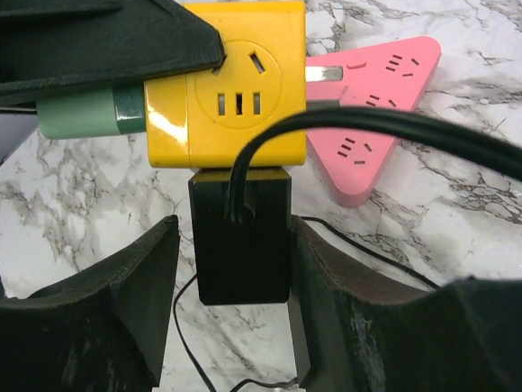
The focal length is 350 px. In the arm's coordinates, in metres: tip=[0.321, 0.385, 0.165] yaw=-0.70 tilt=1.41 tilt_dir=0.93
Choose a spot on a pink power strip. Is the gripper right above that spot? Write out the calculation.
Pink power strip: pixel (389, 76)
Where the gripper would land: (231, 224)
Error right in the picture ≈ 0.089 m
Error up in the picture ≈ 0.152 m
Picture right, in the arm's axes = (cos(yaw), sin(yaw)) = (cos(-0.70), sin(-0.70)) = (0.765, -0.644)
Picture up, in the arm's axes = (-sin(yaw), cos(yaw)) = (0.644, 0.765)
Move = error right × picture right + error up × picture up = 0.089 × (0.765, -0.644) + 0.152 × (0.644, 0.765) = (0.166, 0.059) m
New position = tip + move = (0.321, 0.385) + (0.166, 0.059) = (0.487, 0.444) m
Length of the move = √(0.166² + 0.059²) = 0.176 m
Lined up (within 0.02 m)? 0.176 ≥ 0.02, so no
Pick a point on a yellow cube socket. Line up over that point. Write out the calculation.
Yellow cube socket: pixel (204, 114)
Where the gripper would land: (231, 224)
Error right in the picture ≈ 0.008 m, after correcting for the viewing angle (in raw pixels, the point is left of the landing spot)
Error up in the picture ≈ 0.023 m
Picture right, in the arm's axes = (cos(yaw), sin(yaw)) = (cos(-0.70), sin(-0.70)) = (0.765, -0.644)
Picture up, in the arm's axes = (-sin(yaw), cos(yaw)) = (0.644, 0.765)
Move = error right × picture right + error up × picture up = 0.008 × (0.765, -0.644) + 0.023 × (0.644, 0.765) = (0.021, 0.012) m
New position = tip + move = (0.321, 0.385) + (0.021, 0.012) = (0.342, 0.397) m
Length of the move = √(0.021² + 0.012²) = 0.024 m
Lined up before the move (within 0.02 m)? 0.024 ≥ 0.02, so no
